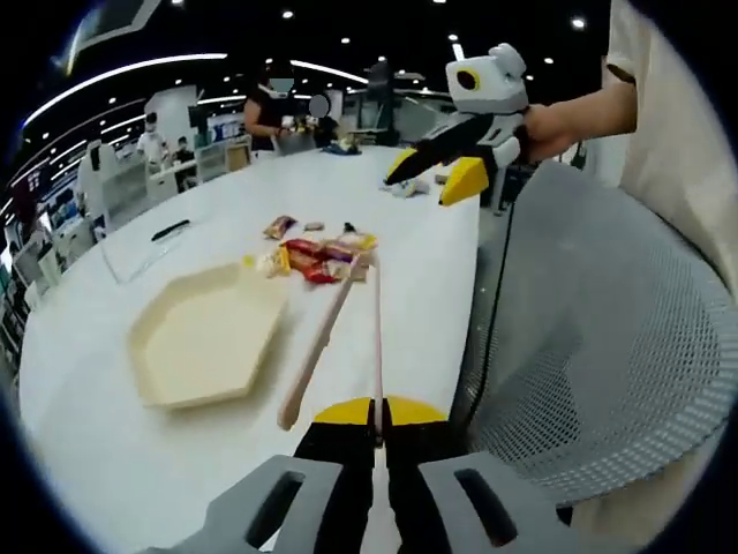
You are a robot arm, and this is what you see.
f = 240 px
Looking at this photo, what's the depth of pixel (385, 304)?
12 inches
Tell me how far into the scene pixel (245, 171) sits, measured from the camera.
40 inches
Which sits in front relative to the camera, pixel (383, 476) or pixel (430, 136)?
Pixel (383, 476)
Depth of pixel (492, 283) from the viewer?
13 inches
Pixel (426, 374): less than 15 inches from camera?
Yes
Say the depth of pixel (209, 354).
8 inches
Tell me how far it is between pixel (385, 304) and pixel (430, 136).
8 inches
